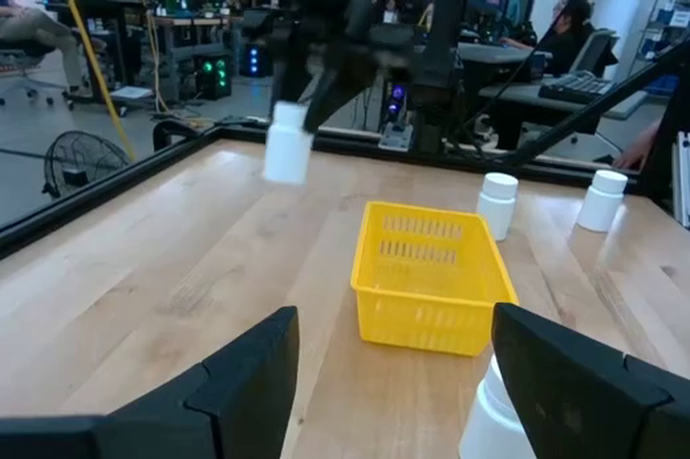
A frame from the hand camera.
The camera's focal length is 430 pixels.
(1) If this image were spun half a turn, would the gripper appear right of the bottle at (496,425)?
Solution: yes
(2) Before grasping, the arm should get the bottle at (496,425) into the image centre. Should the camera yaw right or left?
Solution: right
